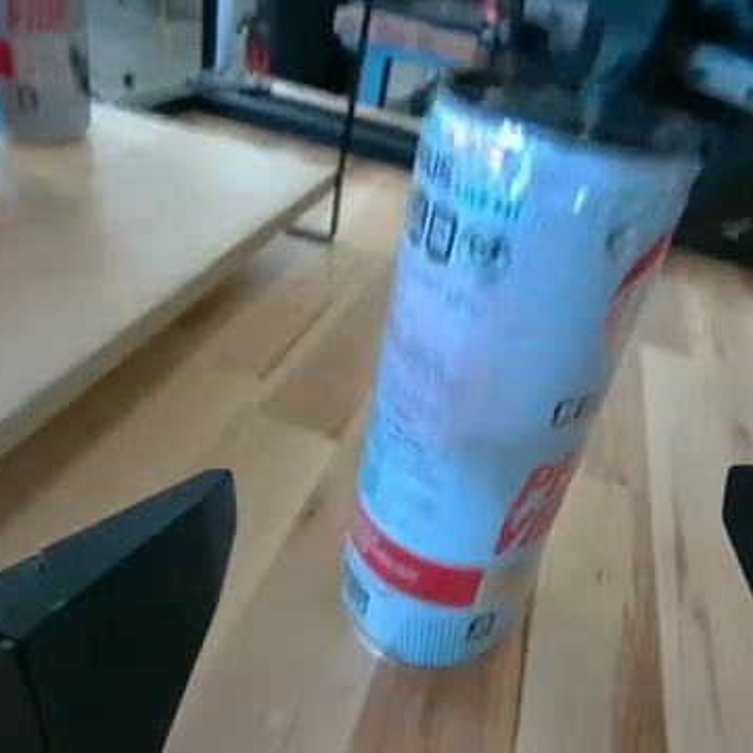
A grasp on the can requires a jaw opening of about 5 cm.
